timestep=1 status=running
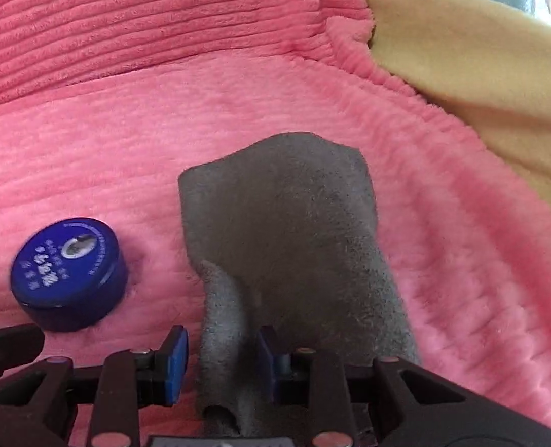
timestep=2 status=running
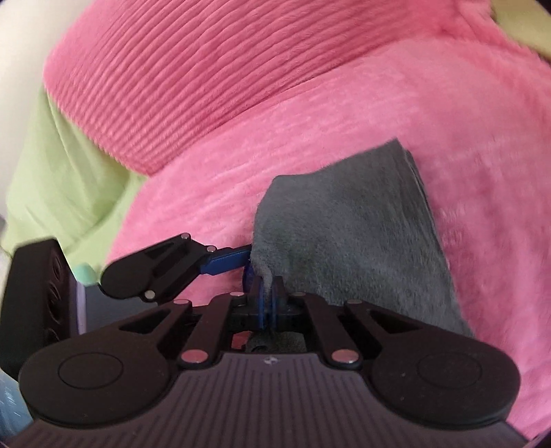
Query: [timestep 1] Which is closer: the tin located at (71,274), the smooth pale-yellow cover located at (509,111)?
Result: The tin.
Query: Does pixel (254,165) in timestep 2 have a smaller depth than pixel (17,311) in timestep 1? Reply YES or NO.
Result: NO.
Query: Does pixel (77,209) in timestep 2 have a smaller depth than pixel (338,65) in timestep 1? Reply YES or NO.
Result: NO.
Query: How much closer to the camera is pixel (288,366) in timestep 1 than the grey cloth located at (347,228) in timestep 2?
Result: 6.3 cm.
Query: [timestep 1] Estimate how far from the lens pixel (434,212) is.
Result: 26.0 cm.
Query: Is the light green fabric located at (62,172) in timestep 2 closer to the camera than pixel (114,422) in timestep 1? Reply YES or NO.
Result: NO.
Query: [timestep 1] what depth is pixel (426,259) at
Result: 22.9 cm.
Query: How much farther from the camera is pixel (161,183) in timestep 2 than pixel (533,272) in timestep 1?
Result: 26.2 cm.
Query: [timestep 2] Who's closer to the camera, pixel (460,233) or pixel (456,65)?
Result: Pixel (460,233).
